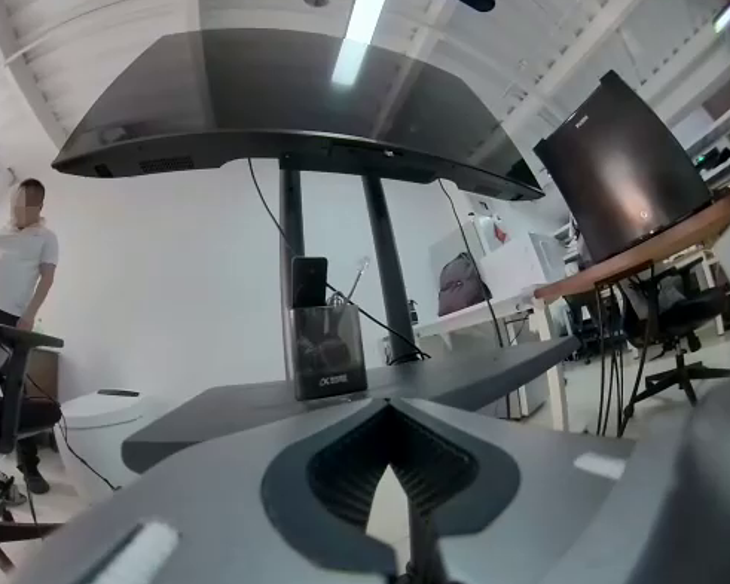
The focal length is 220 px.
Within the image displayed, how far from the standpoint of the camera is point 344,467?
0.070 m

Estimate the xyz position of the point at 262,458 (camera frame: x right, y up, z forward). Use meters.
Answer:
(-0.032, -0.055, 0.058)

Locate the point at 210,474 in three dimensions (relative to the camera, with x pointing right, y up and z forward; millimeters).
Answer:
(-45, -55, 46)

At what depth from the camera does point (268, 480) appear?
48mm

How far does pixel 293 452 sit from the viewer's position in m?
0.062

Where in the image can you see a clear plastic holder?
[324, 352]

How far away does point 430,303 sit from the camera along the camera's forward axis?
144.7cm

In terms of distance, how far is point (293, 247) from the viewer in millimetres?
365

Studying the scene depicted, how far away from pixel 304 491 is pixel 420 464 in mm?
52

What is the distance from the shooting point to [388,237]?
448 millimetres

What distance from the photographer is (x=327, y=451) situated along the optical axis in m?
0.065

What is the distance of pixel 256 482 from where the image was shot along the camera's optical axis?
0.047m
